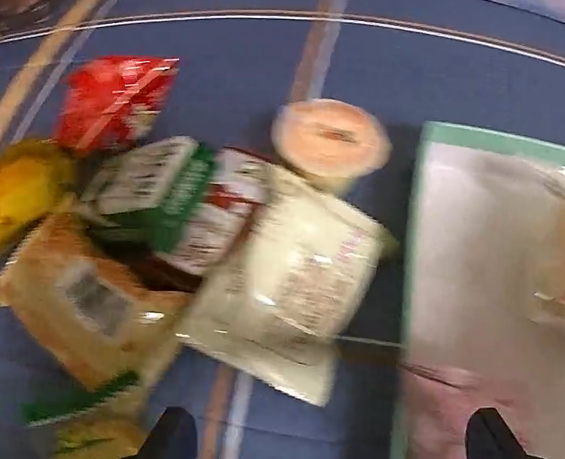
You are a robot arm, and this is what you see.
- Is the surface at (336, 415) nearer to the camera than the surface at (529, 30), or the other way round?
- The surface at (336, 415)
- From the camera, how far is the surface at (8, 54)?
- 33.0 cm
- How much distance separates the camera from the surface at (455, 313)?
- 18.2 cm
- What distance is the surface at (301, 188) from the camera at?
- 18.7 cm
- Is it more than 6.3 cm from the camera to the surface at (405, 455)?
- Yes
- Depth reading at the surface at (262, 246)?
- 16.8 cm
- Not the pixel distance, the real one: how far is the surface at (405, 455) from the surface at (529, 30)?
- 31.8 cm
